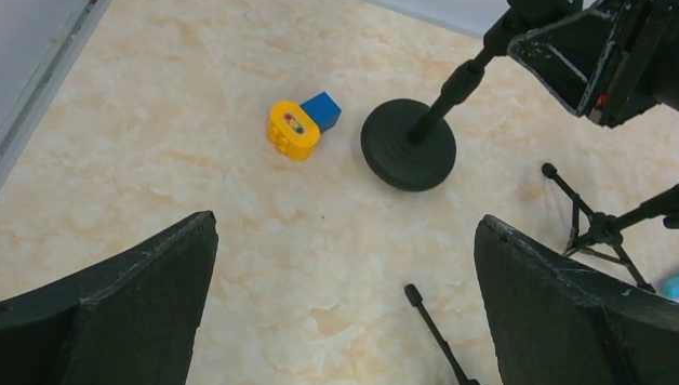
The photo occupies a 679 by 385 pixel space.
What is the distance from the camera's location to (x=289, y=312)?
450 millimetres

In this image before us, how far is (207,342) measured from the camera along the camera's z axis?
0.420 metres

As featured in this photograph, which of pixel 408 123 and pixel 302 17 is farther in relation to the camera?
pixel 302 17

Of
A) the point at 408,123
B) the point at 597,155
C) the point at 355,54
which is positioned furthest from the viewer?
the point at 597,155

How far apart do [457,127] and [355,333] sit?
304mm

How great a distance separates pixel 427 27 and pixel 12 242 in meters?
0.577

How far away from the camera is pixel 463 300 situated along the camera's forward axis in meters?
0.506

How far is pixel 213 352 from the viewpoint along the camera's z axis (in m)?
0.418

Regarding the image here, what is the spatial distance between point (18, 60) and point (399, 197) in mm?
440

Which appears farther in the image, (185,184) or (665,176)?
(665,176)

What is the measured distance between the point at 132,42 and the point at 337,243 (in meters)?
0.332

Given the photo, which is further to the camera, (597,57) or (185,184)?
(185,184)

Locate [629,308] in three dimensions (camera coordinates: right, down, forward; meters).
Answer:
(0.047, 0.019, 0.077)

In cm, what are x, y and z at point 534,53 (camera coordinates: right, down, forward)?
(13.5, -9.6, 31.6)

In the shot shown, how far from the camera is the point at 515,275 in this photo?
11.3cm

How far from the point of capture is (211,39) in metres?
0.564

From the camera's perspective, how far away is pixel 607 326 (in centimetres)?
7.4

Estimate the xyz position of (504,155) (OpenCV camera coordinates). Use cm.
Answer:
(21.7, -5.0, 61.3)

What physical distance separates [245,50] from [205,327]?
1.088 feet

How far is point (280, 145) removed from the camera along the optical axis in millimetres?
511

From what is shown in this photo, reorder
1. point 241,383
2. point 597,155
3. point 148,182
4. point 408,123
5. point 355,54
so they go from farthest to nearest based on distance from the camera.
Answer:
1. point 597,155
2. point 355,54
3. point 408,123
4. point 148,182
5. point 241,383

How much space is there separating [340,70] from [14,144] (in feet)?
1.206

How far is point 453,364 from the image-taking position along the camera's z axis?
0.449 m
